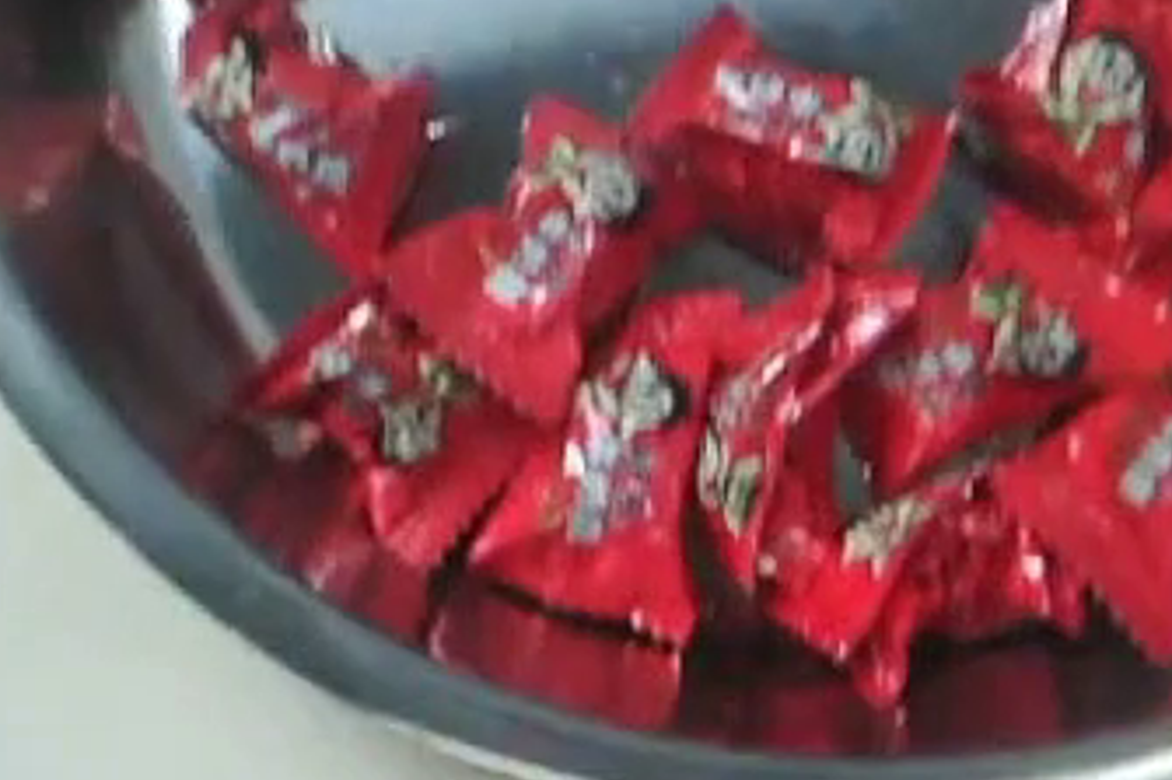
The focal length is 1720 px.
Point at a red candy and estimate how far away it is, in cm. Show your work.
Position in the image: (813, 169)
Edge pixels: (654, 85), (913, 216)
Span in the image = sqrt((913 - 654)^2 + (216 - 85)^2) = 290 px
True span: about 3.6 cm
Distance = focal length * true span / span in the image = 1720 * 3.6 / 290 = 21.4 cm
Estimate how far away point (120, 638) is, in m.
0.229
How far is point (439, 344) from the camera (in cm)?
20.2
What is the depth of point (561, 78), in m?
0.224
